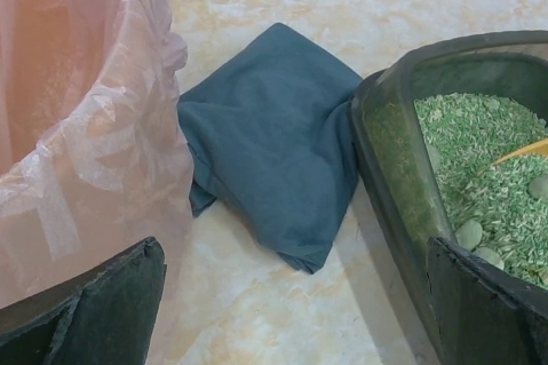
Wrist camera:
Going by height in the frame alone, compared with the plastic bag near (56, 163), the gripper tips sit lower.
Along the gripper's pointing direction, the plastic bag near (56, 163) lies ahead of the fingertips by 1.5 centimeters.
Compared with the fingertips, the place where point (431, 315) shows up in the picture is lower.
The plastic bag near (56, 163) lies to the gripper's left.
